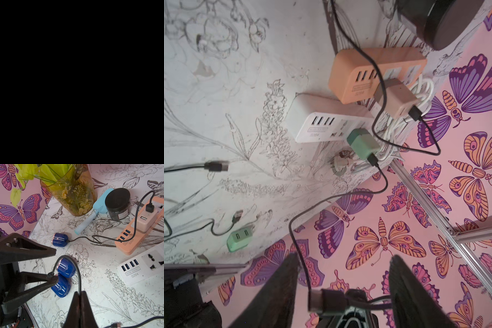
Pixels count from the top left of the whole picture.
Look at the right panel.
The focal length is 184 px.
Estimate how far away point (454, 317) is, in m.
0.67
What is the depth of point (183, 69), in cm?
13.7
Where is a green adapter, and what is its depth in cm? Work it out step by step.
Pixel: (362, 144)
Edges: (353, 130), (371, 154)
Size in pixels = sqrt((371 - 353)^2 + (154 - 130)^2) = 30 px
Actual size: about 4.8 cm
Depth = focal length * actual size / size in pixels = 184 * 4.8 / 30 = 29.4 cm
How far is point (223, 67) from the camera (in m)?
0.15
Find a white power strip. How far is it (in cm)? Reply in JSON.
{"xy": [318, 125], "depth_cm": 23.7}
